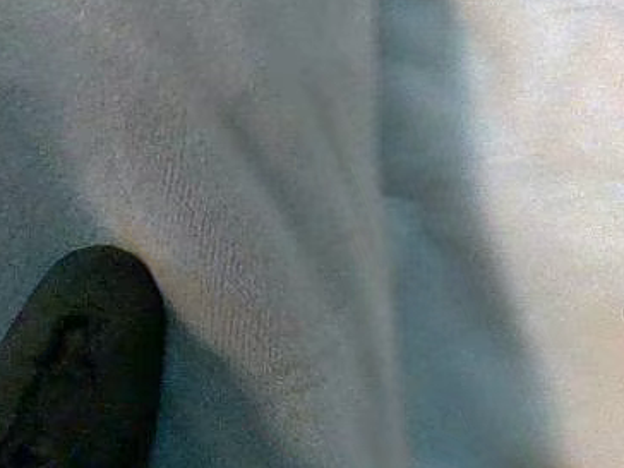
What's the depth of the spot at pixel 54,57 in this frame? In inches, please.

Roughly 4.2 inches.

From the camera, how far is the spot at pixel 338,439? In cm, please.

I'd estimate 10.3 centimetres.

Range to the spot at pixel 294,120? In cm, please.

That's 12.7 centimetres.

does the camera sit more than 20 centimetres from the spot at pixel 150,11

No.

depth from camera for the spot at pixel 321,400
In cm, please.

That's 10.4 centimetres.

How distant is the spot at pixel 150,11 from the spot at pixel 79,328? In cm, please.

I get 6.0 centimetres.

